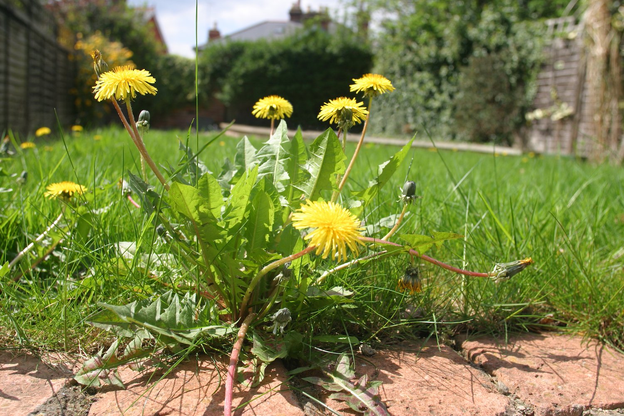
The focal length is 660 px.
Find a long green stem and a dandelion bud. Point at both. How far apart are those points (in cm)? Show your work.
Long green stem: pixel (430, 259), depth ~ 40.4 cm
Dandelion bud: pixel (510, 268), depth ~ 40.4 cm
Gap across the image ~ 4.9 cm
Depth gap = 40.4 - 40.4 = 0.0 cm
Distance = sqrt(gap across the image**2 + depth gap**2) = sqrt(4.9**2 + 0.0**2) = 4.9 cm
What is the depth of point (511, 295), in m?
0.484
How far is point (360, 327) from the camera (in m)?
0.448
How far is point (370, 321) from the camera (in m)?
0.447
